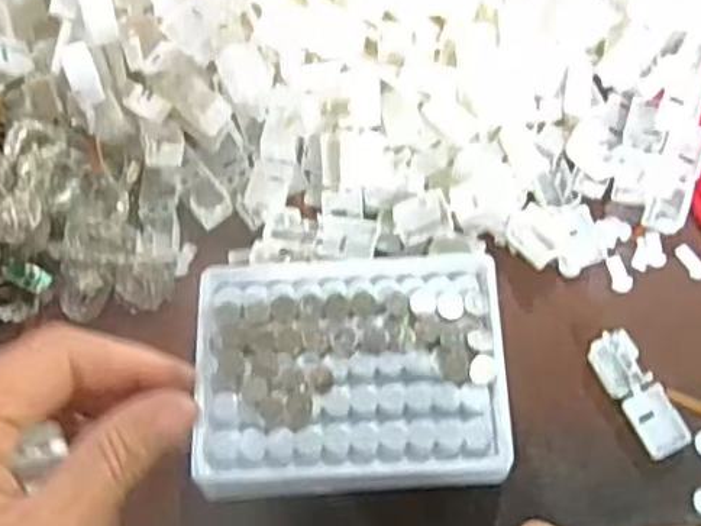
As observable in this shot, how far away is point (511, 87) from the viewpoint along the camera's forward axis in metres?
0.402

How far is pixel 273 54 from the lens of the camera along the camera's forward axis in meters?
0.403

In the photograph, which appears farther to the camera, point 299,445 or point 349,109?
point 349,109

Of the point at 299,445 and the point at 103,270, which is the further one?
the point at 103,270

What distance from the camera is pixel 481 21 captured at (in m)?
0.397

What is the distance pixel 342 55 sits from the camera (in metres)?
0.398

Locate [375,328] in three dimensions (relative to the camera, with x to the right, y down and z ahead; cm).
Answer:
(1.1, 2.8, 35.8)

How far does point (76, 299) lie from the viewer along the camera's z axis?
0.391m

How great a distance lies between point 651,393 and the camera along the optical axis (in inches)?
14.10

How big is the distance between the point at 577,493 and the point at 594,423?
0.032m

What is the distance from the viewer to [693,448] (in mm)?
353

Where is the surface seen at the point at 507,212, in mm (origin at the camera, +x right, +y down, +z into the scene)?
(74, -24, 389)

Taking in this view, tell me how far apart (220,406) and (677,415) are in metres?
0.197

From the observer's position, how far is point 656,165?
1.309 ft

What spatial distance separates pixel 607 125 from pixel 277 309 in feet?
0.615

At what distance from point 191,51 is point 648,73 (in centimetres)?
22.3

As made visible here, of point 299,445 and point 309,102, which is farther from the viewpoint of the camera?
point 309,102

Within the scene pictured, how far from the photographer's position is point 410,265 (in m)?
0.377

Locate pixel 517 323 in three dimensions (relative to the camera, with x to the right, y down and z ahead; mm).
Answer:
(78, 28, 385)

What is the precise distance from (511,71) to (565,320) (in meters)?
0.123

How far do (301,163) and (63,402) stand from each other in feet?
0.670
